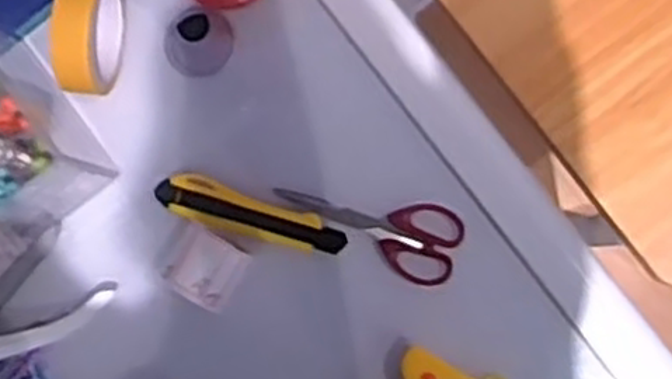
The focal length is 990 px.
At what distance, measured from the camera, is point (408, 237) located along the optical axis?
791 millimetres

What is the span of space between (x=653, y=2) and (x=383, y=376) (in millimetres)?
357

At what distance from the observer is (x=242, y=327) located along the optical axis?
797mm

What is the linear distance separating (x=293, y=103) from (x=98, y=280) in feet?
0.71

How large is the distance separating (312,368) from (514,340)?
0.16m

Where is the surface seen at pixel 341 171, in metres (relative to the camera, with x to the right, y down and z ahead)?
(0.004, -0.014, 0.803)

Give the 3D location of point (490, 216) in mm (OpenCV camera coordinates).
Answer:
(122, 22, 787)

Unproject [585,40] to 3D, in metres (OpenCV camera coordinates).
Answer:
(0.196, -0.117, 0.789)

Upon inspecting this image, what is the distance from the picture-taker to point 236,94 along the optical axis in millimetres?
817

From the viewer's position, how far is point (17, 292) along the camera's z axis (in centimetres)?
80.4

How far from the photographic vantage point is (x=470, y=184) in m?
0.79

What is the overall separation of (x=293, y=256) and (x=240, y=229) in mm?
48

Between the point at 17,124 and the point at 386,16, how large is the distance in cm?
30.8

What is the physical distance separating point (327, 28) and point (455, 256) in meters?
0.21

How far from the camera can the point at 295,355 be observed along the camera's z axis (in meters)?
0.79

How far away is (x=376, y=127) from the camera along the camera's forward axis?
80.5 centimetres

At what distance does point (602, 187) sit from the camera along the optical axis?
30.74 inches

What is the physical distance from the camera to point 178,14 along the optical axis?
2.696 feet
